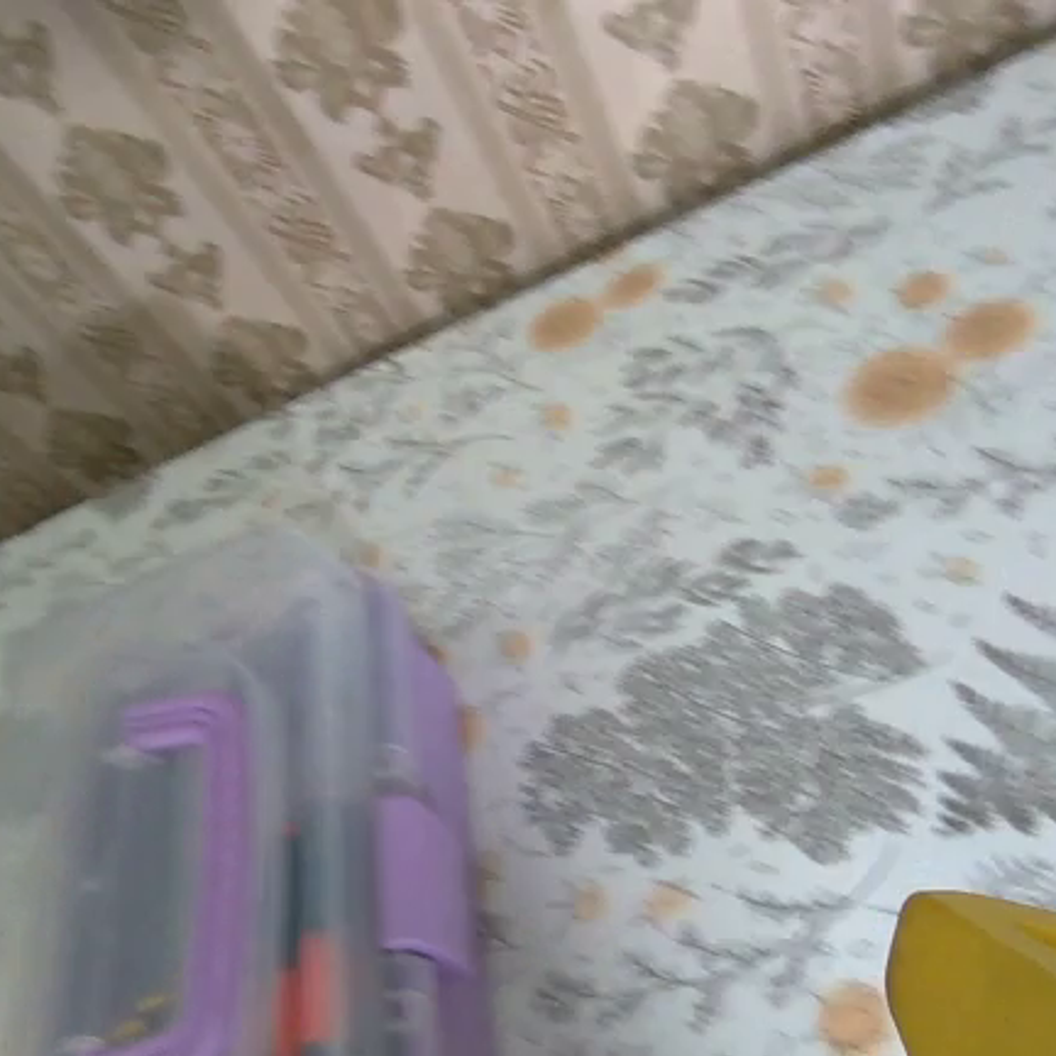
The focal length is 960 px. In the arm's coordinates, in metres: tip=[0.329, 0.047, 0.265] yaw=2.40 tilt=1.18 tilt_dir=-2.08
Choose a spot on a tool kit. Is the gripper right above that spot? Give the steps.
Tool kit: pixel (257, 910)
Where the gripper would land: below the image
Offset right in the image: about -0.119 m
Offset up in the image: about 0.067 m
Image right, in the arm's axes = (cos(yaw), sin(yaw)) = (cos(2.40), sin(2.40)) = (-0.737, 0.675)
Image up, in the arm's axes = (-sin(yaw), cos(yaw)) = (-0.675, -0.737)
Move = offset right * image right + offset up * image up = -0.119 * (-0.737, 0.675) + 0.067 * (-0.675, -0.737) = (0.042, -0.130) m
Target = tip + move = (0.329, 0.047) + (0.042, -0.130) = (0.371, -0.083) m
Distance to move = sqrt(0.042^2 + (-0.130)^2) = 0.137 m
Lined up (within 0.02 m)? 0.137 >= 0.02, so no
